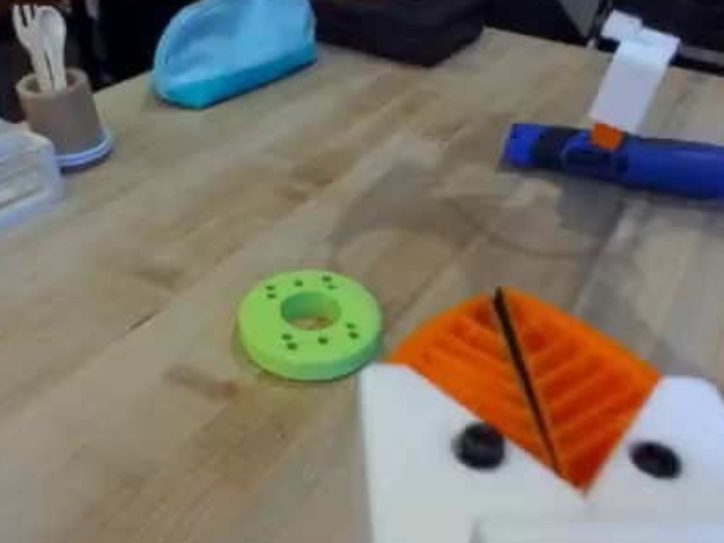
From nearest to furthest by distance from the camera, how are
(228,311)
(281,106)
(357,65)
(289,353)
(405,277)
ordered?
(289,353) < (228,311) < (405,277) < (281,106) < (357,65)

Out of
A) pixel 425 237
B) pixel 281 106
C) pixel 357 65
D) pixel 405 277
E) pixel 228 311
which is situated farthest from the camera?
pixel 357 65

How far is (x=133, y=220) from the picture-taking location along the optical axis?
52.0 centimetres

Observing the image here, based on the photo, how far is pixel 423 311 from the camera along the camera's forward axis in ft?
1.48

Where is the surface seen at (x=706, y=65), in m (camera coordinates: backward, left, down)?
(-1.640, -0.810, -0.485)

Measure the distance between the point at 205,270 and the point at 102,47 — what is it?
248.1 centimetres

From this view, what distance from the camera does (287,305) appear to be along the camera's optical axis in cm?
42.6

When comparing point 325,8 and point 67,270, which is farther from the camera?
point 325,8

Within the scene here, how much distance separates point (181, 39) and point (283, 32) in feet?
0.44

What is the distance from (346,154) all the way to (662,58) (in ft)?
0.91

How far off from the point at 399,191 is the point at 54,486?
1.186ft

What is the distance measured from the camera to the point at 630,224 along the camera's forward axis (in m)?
0.56

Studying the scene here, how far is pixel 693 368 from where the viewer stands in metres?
0.42

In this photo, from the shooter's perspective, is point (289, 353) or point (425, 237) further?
point (425, 237)

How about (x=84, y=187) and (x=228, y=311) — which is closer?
(x=228, y=311)

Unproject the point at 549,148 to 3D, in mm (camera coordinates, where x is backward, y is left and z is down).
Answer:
(-603, -164, -108)

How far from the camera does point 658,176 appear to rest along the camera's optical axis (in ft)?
1.91

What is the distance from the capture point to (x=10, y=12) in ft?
4.42

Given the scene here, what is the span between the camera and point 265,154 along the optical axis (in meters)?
0.62

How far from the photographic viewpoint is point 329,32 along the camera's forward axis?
861mm

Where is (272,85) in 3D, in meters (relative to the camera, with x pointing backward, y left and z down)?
(-0.752, 0.101, -0.207)

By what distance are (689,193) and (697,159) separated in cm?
3.0

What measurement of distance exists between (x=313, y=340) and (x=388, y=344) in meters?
0.06
